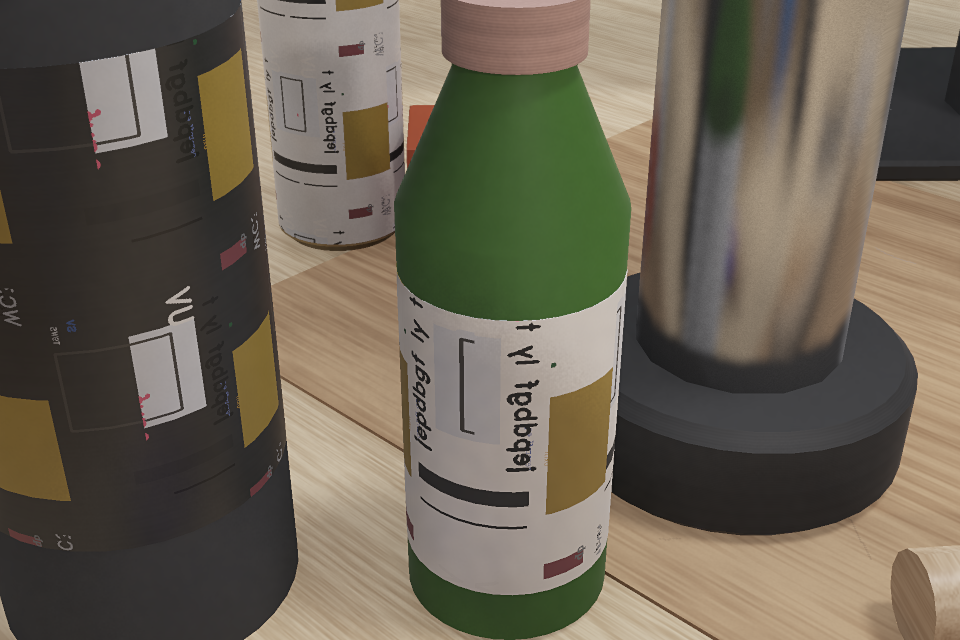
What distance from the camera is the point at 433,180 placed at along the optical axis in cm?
23.9

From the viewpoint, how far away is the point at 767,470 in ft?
0.998

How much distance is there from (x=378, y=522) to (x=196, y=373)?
9.8cm

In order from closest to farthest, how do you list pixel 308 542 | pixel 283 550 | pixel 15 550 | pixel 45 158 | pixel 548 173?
pixel 45 158 → pixel 548 173 → pixel 15 550 → pixel 283 550 → pixel 308 542

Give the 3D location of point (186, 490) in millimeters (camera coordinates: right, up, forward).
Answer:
(-65, -38, 258)

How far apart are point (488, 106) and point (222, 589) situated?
0.433ft

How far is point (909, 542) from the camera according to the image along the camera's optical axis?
1.044ft

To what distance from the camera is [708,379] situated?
0.320 metres

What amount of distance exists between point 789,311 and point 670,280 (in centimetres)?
3.2

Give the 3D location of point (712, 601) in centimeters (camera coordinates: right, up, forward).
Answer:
(6.0, -7.2, 29.9)

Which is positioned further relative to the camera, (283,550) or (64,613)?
(283,550)

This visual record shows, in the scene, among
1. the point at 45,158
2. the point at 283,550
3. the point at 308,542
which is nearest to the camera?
the point at 45,158

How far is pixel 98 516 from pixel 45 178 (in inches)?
3.12

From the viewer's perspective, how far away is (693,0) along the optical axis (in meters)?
0.278

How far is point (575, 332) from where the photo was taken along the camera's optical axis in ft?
0.808

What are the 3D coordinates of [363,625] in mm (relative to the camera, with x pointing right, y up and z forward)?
(-29, -77, 293)

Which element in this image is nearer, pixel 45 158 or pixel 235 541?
pixel 45 158

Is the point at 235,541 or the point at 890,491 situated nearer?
the point at 235,541

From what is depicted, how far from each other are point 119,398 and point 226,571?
5.8 cm

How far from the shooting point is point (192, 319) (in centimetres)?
24.1

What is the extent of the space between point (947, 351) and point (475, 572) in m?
0.211

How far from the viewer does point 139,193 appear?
22.1cm

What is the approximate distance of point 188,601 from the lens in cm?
27.2
